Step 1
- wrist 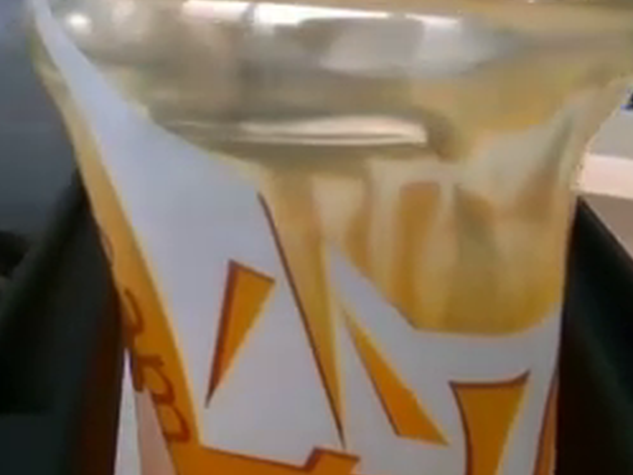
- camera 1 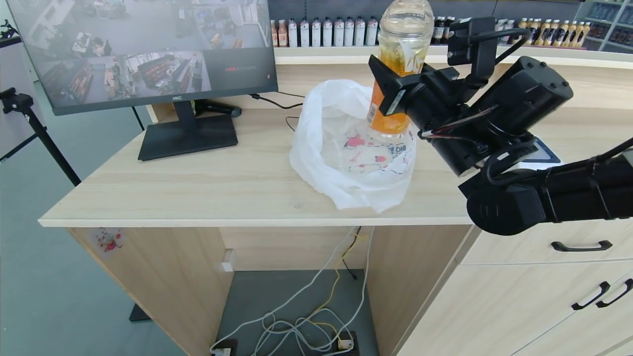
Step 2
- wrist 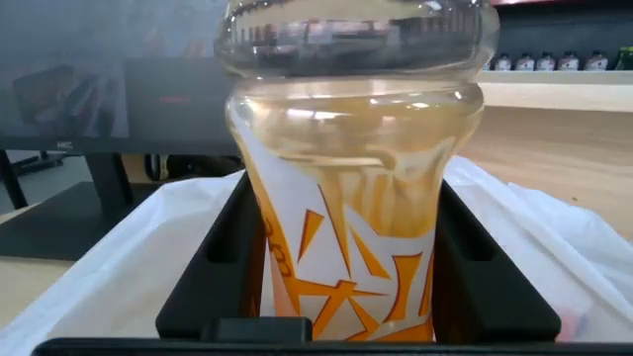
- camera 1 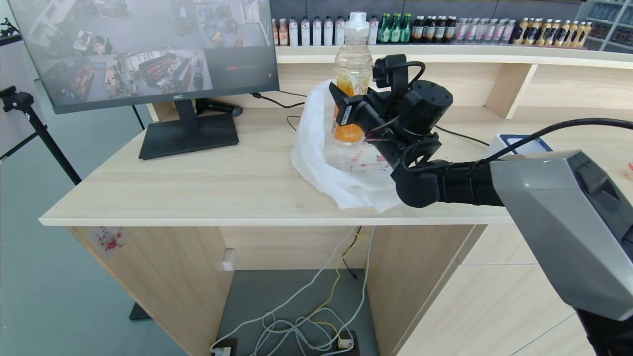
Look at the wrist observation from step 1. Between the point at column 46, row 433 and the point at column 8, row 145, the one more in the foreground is the point at column 46, row 433.
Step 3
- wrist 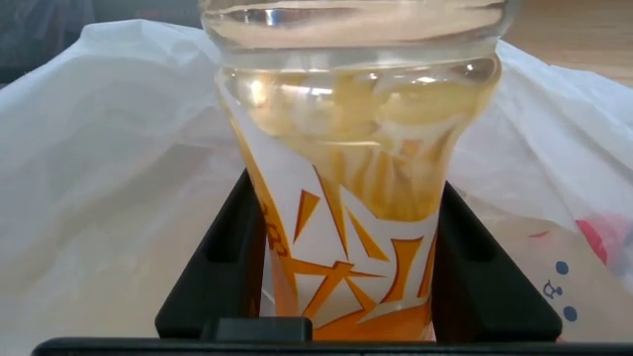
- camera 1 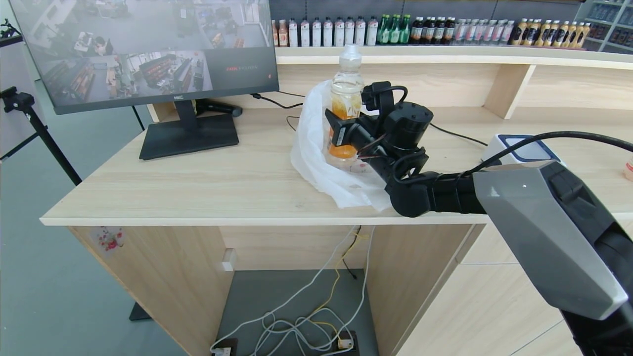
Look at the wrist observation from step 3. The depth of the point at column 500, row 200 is 178 millimeters.
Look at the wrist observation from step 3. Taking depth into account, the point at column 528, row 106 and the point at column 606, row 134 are 34 millimeters apart.
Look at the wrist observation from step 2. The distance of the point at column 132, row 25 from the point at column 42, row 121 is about 160 millimeters.
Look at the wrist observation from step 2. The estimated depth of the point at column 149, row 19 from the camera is 335 millimeters.
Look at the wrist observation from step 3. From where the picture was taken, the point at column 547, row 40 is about 295 millimeters away.
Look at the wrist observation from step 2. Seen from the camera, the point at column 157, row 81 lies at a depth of 343 millimeters.
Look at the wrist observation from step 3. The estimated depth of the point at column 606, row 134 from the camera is 149 millimeters.
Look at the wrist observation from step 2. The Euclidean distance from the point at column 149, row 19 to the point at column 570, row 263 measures 412 millimeters.
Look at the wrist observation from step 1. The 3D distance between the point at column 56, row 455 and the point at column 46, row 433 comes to 3 millimeters.
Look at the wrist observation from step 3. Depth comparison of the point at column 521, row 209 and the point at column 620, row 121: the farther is the point at column 521, row 209.
